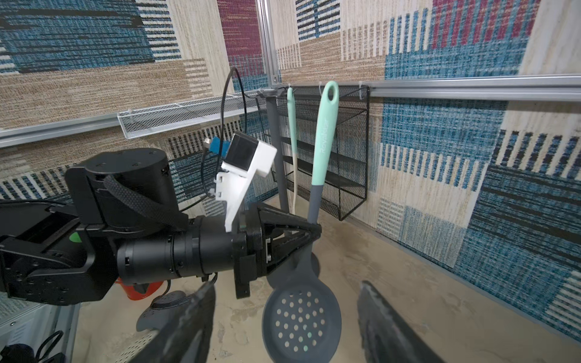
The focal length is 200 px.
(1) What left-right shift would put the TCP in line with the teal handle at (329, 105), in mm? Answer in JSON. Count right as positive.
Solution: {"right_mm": 42}
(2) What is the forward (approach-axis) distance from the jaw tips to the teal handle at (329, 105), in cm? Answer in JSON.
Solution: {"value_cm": 15.7}
